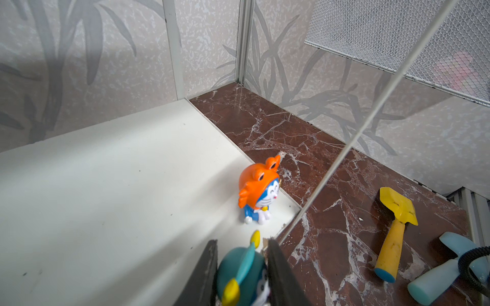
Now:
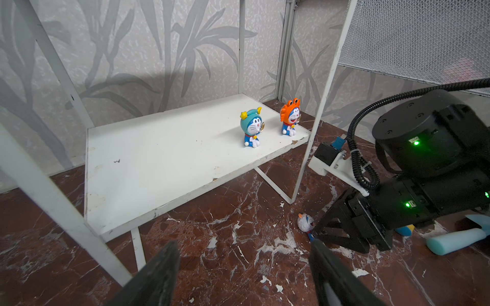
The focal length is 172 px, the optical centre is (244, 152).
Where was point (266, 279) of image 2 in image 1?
out of view
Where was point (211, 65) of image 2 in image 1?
[134, 33]
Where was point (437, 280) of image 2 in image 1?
out of view
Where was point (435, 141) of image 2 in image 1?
moved
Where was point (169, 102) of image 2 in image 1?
[66, 93]
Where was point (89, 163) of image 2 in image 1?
out of view
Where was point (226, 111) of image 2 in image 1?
[130, 137]
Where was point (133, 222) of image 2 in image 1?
out of view
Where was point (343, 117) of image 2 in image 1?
[312, 108]
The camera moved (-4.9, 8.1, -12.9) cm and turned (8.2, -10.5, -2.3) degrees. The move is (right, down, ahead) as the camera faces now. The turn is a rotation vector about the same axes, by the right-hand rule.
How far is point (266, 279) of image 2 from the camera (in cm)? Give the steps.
Match in image 1: out of view, so can't triangulate
Depth by eye: about 26.4 cm
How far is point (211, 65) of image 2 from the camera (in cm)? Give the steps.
Match in image 1: (134, 33)
Lens distortion: small, but non-square pixels can throw off triangulation
Depth by eye: about 58.9 cm
